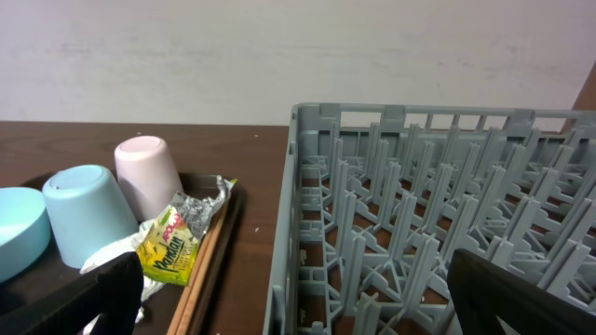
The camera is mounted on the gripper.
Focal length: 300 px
[request] If the goal is to get the snack wrapper farther from the photo's vertical midline, should I tap its left or right side?
[reply] Right
[request] If you guide a person facing the camera toward the snack wrapper by clock directions, with 12 straight ahead, is it closer to 3 o'clock or 9 o'clock?
[reply] 3 o'clock
